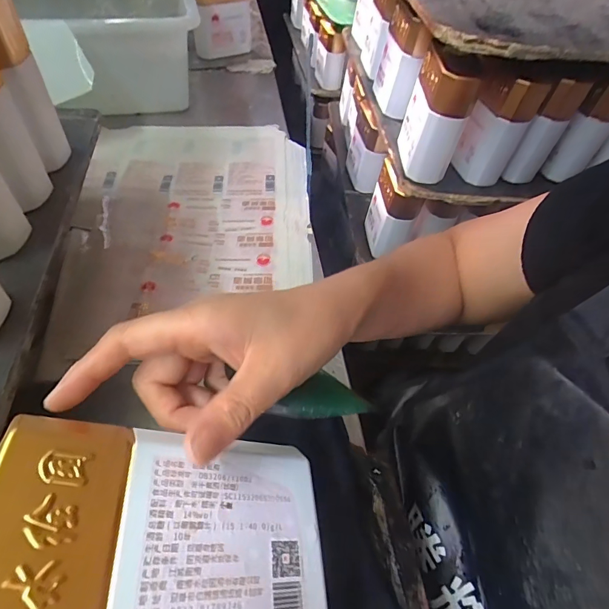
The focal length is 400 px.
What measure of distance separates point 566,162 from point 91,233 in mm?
631

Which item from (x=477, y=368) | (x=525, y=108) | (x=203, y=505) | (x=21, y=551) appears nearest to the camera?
(x=21, y=551)

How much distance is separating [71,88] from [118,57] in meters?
0.103

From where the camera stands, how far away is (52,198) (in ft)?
1.163

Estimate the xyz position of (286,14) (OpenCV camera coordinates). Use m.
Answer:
(-0.077, -1.206, 1.667)

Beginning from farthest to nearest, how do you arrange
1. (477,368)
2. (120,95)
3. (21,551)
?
(120,95), (477,368), (21,551)

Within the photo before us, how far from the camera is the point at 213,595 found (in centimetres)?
15.4

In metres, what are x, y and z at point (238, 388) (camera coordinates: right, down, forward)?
(-0.030, 0.038, 0.182)

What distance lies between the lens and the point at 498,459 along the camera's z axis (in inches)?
8.88

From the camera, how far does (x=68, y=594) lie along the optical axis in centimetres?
13.1

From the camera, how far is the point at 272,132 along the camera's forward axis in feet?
2.170

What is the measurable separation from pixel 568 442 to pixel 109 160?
24.85 inches

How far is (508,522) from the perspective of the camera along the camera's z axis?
21.2 cm

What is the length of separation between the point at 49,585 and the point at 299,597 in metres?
0.096

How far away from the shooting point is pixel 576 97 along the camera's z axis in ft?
1.521

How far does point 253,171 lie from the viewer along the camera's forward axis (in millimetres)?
594

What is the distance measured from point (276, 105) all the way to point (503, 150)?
1.346 ft

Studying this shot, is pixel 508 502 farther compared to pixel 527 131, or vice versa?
pixel 527 131

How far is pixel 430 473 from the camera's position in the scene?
29.2cm

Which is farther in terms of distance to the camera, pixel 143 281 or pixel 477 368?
pixel 143 281

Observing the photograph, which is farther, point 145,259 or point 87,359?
point 145,259

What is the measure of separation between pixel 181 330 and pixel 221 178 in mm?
447

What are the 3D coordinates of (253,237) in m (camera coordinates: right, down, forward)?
(-0.065, -0.086, 0.511)
